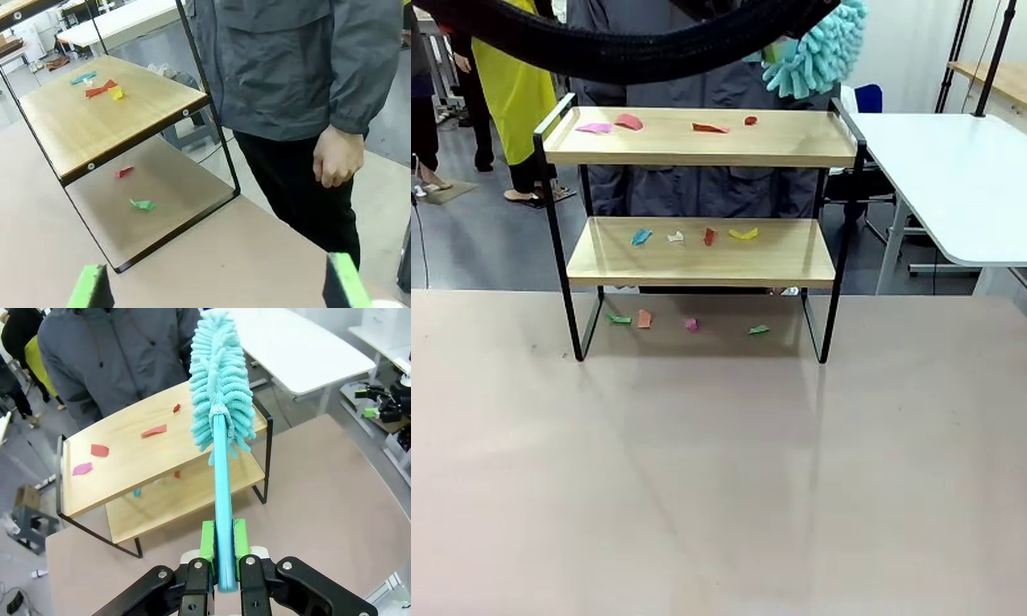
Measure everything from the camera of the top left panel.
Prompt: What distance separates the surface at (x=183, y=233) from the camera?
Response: It's roughly 54.3 cm from the lens.

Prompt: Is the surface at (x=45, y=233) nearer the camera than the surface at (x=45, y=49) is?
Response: Yes

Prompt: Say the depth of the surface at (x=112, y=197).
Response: The camera is 66.3 cm from the surface at (x=112, y=197).

